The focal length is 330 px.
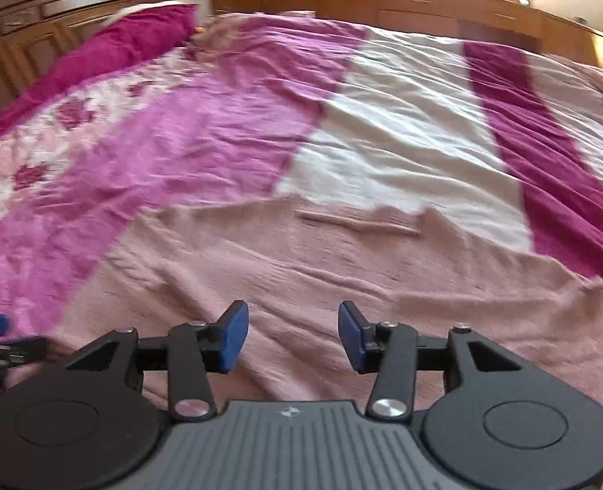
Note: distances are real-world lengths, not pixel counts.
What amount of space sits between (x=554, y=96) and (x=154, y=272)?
0.86m

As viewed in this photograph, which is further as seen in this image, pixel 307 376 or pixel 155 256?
pixel 155 256

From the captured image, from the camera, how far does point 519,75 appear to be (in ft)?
1.99

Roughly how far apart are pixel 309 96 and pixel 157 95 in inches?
14.82

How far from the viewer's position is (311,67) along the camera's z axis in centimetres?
66.2

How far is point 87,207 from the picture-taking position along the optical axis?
357 millimetres

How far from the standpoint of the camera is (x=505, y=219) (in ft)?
0.99

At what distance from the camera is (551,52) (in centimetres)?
142.4

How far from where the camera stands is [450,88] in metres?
0.55

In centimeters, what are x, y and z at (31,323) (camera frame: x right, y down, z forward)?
(-24.9, 7.7, 22.7)

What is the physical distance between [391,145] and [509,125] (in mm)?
245

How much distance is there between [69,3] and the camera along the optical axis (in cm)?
82.7

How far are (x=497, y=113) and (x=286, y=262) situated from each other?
1.588 feet

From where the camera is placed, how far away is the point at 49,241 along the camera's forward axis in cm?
31.8

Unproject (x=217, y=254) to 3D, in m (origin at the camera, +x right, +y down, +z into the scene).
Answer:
(-0.074, 0.009, 0.289)

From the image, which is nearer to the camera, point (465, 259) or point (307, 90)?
point (465, 259)

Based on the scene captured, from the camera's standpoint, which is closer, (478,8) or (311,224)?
(311,224)

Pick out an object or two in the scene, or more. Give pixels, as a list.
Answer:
- wooden headboard [25, 18]
